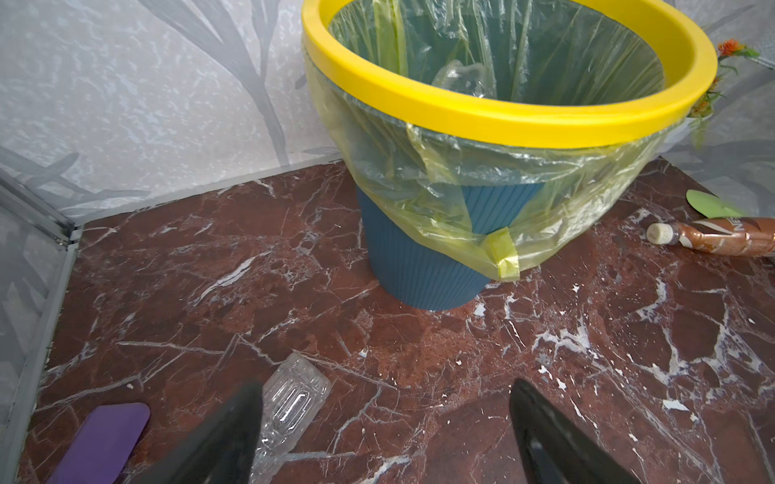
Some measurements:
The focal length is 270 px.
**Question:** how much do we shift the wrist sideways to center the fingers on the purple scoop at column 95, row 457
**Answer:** left 29.1 cm

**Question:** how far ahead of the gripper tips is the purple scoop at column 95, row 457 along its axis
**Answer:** 8.7 cm

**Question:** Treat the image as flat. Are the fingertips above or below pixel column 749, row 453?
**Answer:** above

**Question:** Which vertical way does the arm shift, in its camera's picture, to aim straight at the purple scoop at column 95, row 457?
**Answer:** down

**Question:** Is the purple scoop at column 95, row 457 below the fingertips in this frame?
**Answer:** yes

